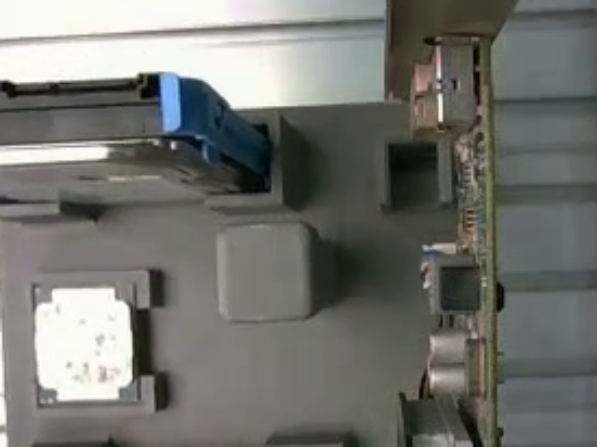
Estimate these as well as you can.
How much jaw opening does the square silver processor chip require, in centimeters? ~4.4 cm.
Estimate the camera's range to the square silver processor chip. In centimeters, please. ~37.9 cm.
